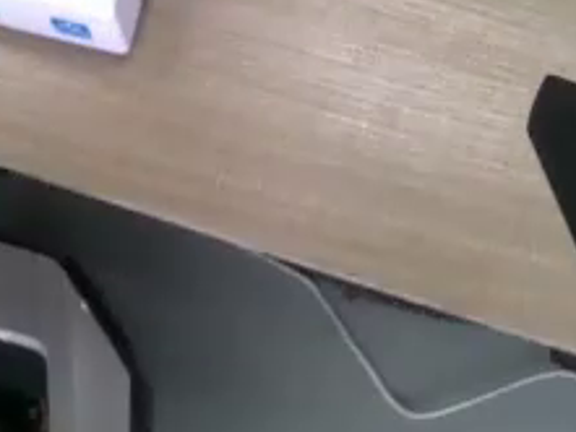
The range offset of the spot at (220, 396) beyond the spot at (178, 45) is 72.1 cm.
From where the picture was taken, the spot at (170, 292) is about 111.7 cm away.
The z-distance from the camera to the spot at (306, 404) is 111.8 cm.
